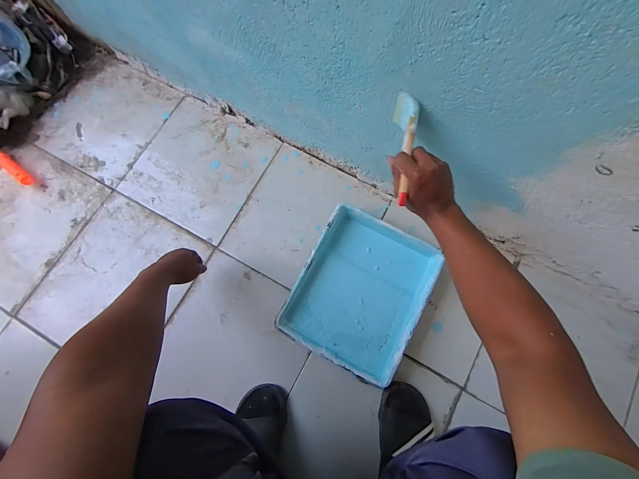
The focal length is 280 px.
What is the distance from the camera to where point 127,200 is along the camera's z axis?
772mm

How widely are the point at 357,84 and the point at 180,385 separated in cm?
76.5

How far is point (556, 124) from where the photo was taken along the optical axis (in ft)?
1.24

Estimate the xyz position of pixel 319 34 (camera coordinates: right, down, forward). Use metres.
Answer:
(0.000, -0.330, 0.443)

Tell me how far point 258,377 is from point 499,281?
0.57 meters

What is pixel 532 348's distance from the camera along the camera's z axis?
0.31m

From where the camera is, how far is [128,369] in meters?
0.30

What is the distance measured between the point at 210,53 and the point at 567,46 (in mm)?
661

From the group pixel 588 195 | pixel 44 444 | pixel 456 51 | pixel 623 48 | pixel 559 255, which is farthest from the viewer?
pixel 559 255

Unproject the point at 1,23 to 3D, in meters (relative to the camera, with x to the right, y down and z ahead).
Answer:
(-0.944, -0.643, 0.819)

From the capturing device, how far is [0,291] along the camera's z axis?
701 millimetres

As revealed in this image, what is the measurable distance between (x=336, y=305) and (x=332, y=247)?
0.485ft

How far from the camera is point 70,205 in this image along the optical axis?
2.530ft

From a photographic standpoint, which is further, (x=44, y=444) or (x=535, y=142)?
(x=535, y=142)

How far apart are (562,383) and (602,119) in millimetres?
320

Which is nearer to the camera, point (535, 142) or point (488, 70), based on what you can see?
point (488, 70)

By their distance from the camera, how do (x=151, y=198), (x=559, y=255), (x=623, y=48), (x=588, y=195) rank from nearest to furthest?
(x=623, y=48) < (x=588, y=195) < (x=559, y=255) < (x=151, y=198)

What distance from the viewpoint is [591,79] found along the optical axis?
31.3cm

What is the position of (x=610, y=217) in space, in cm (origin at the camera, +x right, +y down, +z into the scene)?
(50.0, -3.7, 47.3)

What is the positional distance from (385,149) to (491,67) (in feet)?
0.90

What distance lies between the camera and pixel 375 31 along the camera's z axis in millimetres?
388

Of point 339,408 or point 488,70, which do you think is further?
point 339,408

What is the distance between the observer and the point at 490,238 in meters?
0.72
